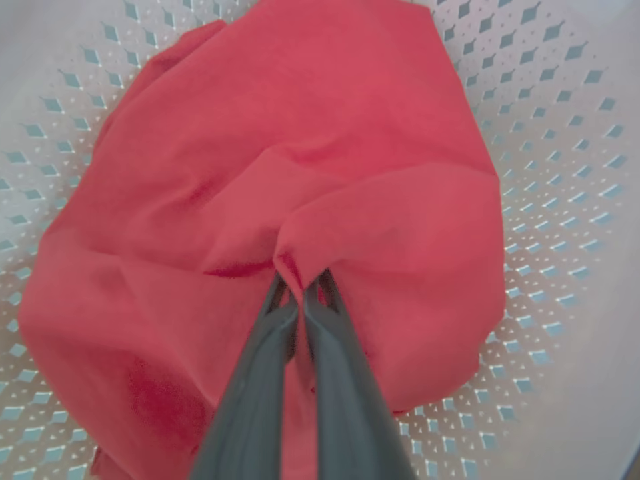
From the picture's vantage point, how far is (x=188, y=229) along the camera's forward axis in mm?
155

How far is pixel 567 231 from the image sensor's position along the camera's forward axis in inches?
5.60

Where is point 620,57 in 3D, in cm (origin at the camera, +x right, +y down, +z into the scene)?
(12.0, -7.3, 13.0)

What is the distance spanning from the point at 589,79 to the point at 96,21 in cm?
20.6

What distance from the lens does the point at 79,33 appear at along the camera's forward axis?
0.119m

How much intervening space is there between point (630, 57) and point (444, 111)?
7.1 cm

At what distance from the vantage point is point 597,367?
105 millimetres

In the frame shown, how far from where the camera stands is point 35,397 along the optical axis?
12.9 cm

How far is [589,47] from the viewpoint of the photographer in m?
0.137

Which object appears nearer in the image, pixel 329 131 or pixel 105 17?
pixel 105 17

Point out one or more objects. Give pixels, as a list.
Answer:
- soft bright red cloth clothing (273, 167)

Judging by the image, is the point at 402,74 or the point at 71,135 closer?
the point at 71,135

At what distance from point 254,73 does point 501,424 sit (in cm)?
19.7

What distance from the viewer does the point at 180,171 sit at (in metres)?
0.164

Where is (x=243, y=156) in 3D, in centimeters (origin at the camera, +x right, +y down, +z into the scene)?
(-4.0, -4.4, 17.0)

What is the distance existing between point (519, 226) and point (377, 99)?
0.314ft

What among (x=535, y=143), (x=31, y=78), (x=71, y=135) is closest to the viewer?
(x=31, y=78)

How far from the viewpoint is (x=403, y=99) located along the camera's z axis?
16.6 centimetres
